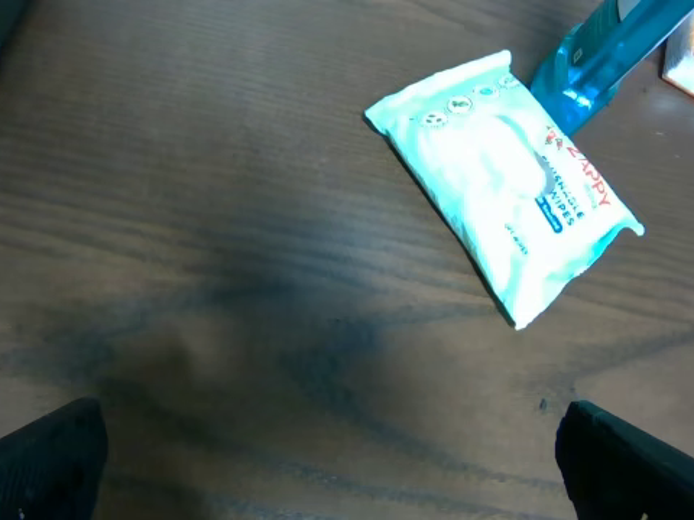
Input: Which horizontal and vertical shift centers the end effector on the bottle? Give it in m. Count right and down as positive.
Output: (+0.139, -0.075)
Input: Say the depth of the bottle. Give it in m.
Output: 0.214
